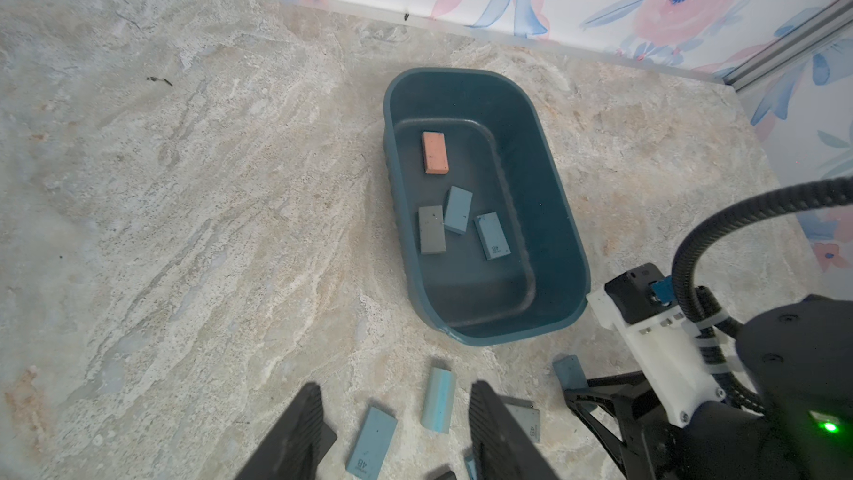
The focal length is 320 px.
To approach the eraser at <570, 370> from its side facing away from the gripper, should you come in from the right or left, in the camera's view? right
Cutting the print down the middle and keeping only the left piece, would you still have most of the dark teal storage box at <559, 220>? no
